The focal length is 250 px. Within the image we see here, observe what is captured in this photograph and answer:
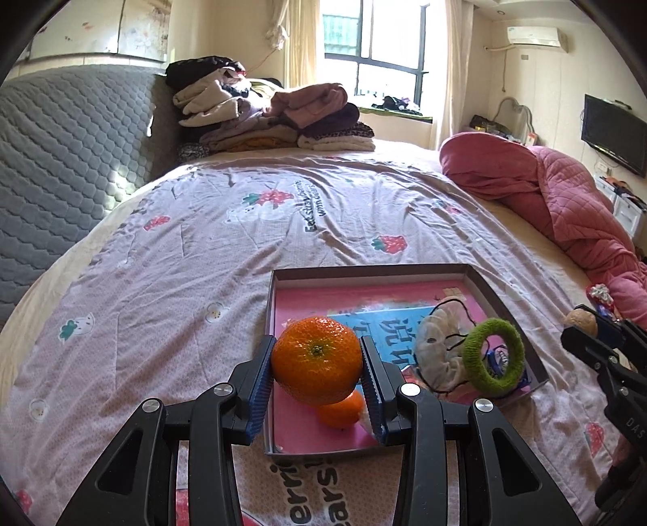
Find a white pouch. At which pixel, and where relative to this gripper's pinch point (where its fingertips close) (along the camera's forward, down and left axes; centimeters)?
[439,348], offset (8.2, 3.3, -11.4)

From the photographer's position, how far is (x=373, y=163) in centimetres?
79.5

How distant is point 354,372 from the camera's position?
0.097 m

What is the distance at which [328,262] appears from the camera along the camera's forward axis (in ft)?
1.277

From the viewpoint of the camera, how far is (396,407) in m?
0.072

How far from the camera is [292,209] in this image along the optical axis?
0.508 meters

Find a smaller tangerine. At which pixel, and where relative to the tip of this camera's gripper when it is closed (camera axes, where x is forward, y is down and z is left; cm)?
(340, 411), offset (4.9, 7.2, -1.7)

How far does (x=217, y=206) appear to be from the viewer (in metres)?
0.510

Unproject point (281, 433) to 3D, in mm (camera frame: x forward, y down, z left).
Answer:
(181, 132, 33)

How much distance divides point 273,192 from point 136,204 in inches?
16.00

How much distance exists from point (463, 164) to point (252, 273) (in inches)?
31.95

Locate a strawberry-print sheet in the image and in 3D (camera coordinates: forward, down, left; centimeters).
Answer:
(283,219), at (48.0, -11.5, 7.1)

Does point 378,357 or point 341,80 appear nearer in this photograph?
point 378,357

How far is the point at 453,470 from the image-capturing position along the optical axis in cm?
14.4

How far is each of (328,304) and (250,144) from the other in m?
1.044

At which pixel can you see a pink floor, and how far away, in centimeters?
(307, 302), 31.5 centimeters

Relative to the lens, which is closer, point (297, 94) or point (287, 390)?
point (287, 390)

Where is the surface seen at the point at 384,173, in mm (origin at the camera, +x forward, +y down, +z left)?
(737, -335, -209)

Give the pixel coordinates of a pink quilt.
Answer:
[566, 202]

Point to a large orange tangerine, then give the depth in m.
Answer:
(316, 360), 0.094 m

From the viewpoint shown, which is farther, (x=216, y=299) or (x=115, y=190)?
(x=115, y=190)

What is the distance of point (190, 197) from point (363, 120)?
99.66 inches

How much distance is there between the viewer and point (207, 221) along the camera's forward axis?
460 millimetres
